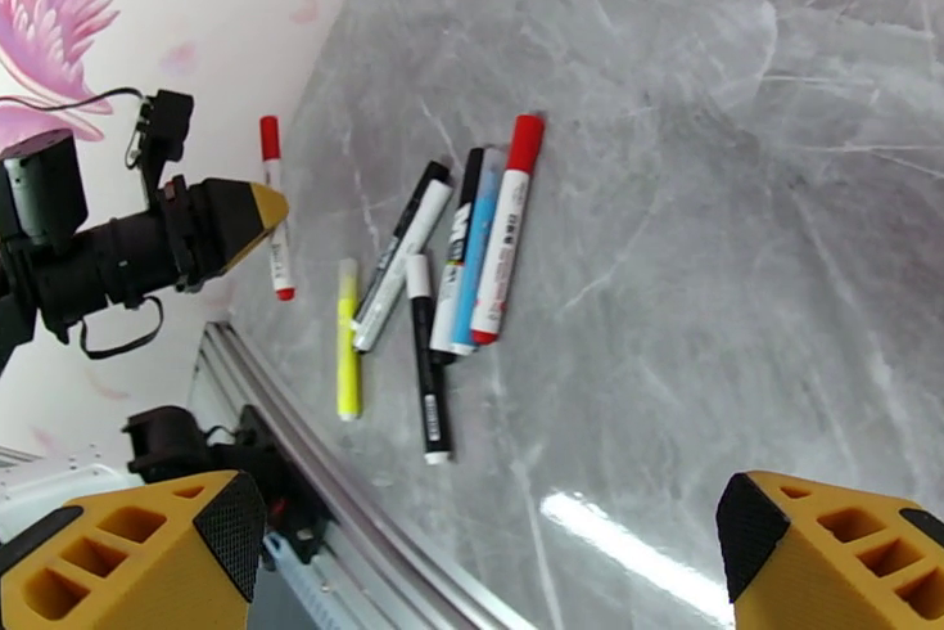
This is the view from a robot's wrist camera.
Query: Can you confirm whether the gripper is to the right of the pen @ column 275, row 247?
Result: yes
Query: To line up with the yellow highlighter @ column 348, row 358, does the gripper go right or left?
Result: left
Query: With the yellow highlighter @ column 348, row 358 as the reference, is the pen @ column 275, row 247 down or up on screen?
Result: up
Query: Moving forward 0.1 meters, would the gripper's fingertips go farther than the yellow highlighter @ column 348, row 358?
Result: no
